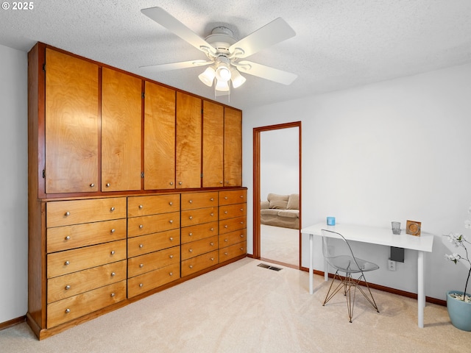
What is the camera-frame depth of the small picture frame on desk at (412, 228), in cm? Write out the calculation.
Opposite edges: (413, 220), (413, 235)
Physical span across the view ≈ 16.0 cm
Span in pixels = 235 - 220 = 15 px
Focal length ≈ 250 px
Depth = focal length × physical span / span in pixels = 250 × 16.0 / 15 = 266.7 cm
